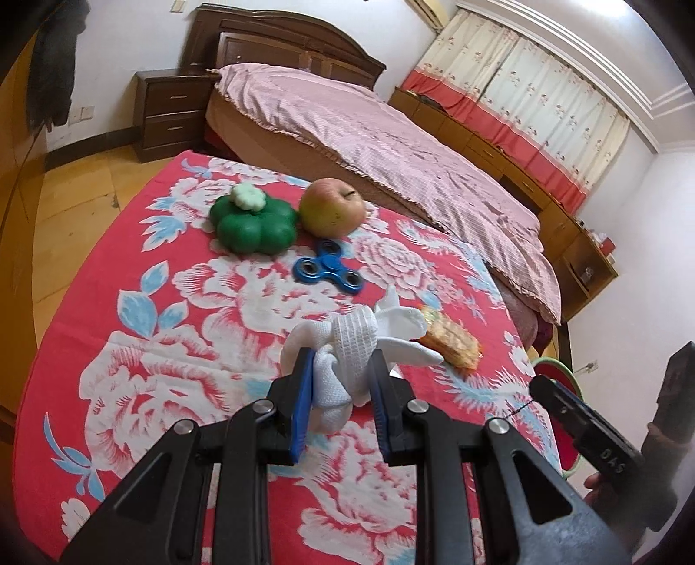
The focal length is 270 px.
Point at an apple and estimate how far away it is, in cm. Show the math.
Location: (331, 208)
Opposite edges: (307, 187), (352, 231)
Apparent span = √((352 − 307)² + (231 − 187)²) = 63 px
Physical span ≈ 6.7 cm
Distance from the camera = focal length × physical span ÷ apparent span = 270 × 6.7 ÷ 63 = 28.7 cm
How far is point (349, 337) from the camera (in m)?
0.11
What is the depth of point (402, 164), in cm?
84.5
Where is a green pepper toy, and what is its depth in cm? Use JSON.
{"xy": [249, 224], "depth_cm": 23.3}
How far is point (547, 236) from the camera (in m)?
2.18
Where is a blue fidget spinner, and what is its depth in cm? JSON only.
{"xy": [326, 267], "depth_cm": 26.3}
